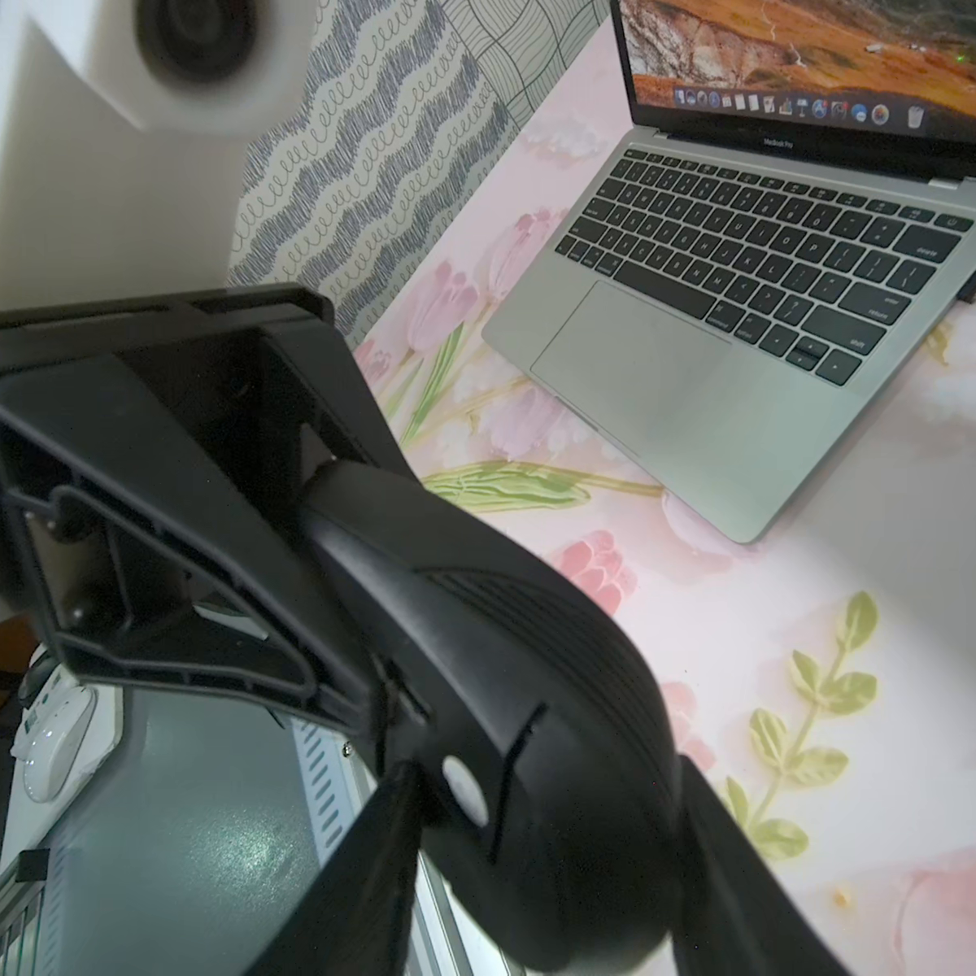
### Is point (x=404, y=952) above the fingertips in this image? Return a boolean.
false

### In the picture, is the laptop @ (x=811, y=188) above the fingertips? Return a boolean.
true

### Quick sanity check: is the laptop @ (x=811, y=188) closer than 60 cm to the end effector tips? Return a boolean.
true

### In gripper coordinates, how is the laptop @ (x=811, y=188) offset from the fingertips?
right: 16.9 cm, then up: 8.6 cm, then forward: 31.8 cm

